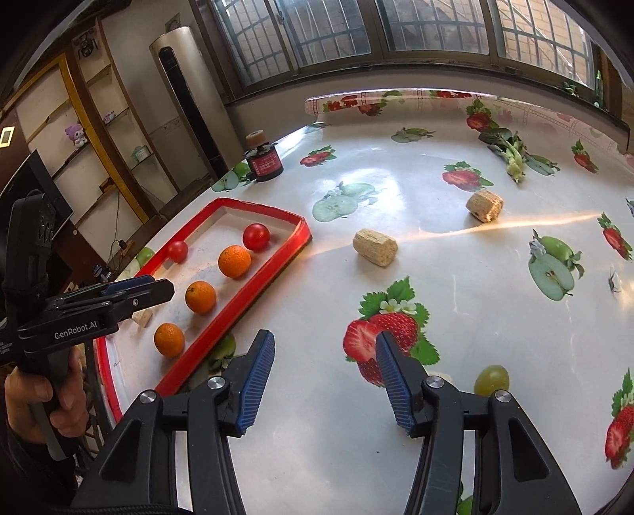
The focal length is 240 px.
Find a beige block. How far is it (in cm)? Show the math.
Position in the image: (377, 247)
Opposite edges: (353, 238), (395, 255)
Apparent size = sqrt((395 - 353)^2 + (255 - 238)^2) = 45 px
True size: about 4.1 cm
Distance = focal length * true size / apparent size = 240 * 4.1 / 45 = 21.9 cm
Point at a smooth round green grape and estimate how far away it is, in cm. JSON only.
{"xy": [494, 378], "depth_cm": 11.6}
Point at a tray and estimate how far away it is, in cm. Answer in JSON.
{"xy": [130, 363], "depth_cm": 21.9}
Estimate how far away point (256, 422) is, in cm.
15.8
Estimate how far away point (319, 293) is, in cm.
22.4
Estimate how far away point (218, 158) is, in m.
1.707
